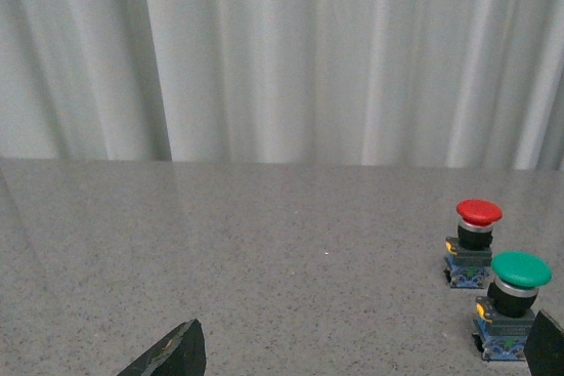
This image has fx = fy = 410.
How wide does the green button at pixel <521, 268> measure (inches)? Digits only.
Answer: 1.4
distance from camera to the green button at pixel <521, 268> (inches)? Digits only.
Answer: 10.4
